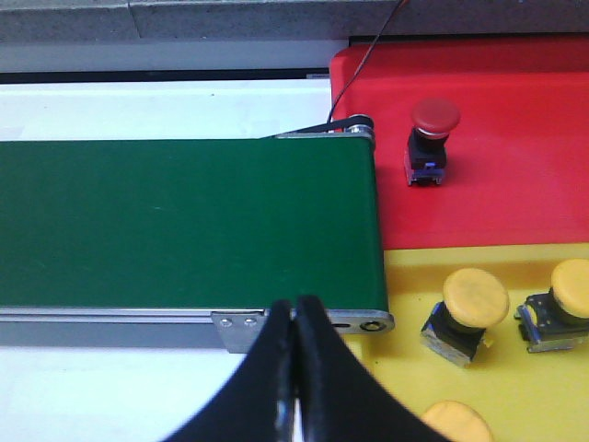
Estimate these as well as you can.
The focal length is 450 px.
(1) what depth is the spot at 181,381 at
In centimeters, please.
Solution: 32.8
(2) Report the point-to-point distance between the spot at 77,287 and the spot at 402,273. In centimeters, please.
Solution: 22.7
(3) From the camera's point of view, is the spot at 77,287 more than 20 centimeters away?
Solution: yes
